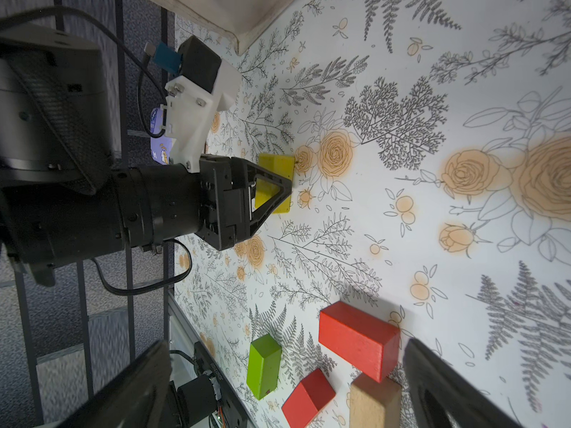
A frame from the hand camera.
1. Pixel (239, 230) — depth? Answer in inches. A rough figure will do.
~7 in
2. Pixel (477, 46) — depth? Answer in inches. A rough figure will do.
~6 in
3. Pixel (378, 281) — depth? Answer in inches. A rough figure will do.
~8 in
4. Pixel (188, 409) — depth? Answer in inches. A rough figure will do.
~16 in
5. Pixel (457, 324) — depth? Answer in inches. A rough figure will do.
~6 in
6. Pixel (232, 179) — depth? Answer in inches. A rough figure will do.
~7 in
